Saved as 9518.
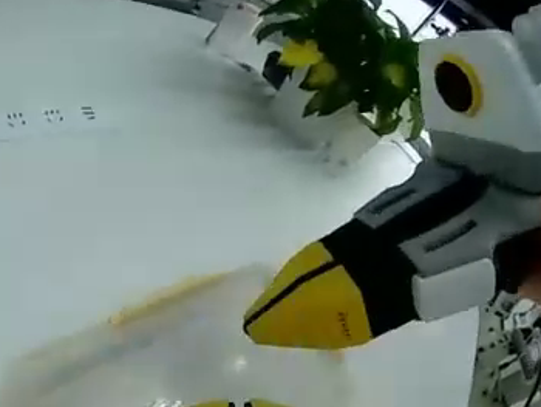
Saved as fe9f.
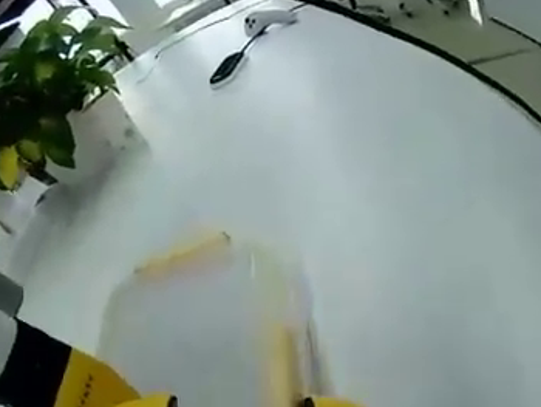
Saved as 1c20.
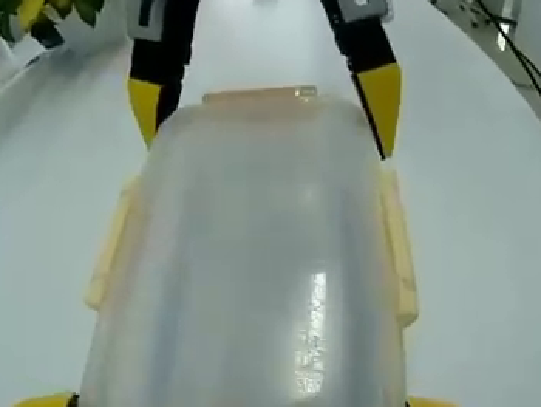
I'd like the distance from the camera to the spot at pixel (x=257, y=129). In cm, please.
14.6 cm
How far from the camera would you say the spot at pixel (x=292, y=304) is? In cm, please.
10.0 cm
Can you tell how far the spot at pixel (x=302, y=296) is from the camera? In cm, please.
10.1 cm
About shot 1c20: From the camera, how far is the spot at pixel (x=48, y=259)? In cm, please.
21.0 cm
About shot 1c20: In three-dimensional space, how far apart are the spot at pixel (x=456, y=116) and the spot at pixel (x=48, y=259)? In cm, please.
36.5 cm
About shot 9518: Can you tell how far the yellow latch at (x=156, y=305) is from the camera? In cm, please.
21.3 cm
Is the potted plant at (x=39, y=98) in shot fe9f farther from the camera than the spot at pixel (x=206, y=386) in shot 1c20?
yes
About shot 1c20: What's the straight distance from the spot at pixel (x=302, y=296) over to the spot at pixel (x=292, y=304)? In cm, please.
0.4 cm
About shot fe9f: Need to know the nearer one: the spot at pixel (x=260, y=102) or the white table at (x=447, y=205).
the white table at (x=447, y=205)
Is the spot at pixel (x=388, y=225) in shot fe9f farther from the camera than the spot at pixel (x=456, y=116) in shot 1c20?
no
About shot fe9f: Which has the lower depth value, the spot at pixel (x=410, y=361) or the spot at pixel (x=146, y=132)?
the spot at pixel (x=410, y=361)
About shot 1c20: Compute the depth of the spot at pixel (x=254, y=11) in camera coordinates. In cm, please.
44.8 cm
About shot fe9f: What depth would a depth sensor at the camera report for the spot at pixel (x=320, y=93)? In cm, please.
38.2 cm
